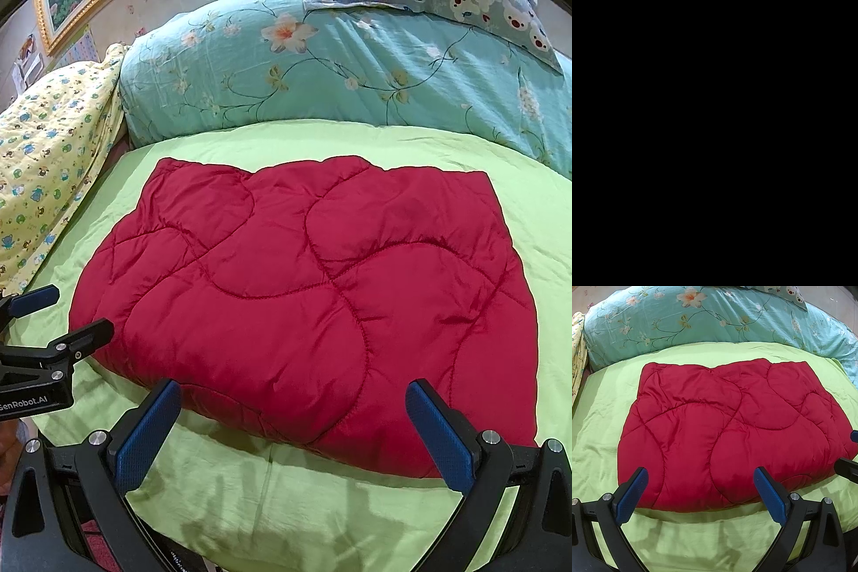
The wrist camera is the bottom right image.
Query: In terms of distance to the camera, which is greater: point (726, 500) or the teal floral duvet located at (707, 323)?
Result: That's the teal floral duvet located at (707, 323).
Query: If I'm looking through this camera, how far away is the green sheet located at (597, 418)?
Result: Somewhere near 316 mm.
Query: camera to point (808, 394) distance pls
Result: Close to 230 mm.
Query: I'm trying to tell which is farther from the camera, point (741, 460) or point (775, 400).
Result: That's point (775, 400).
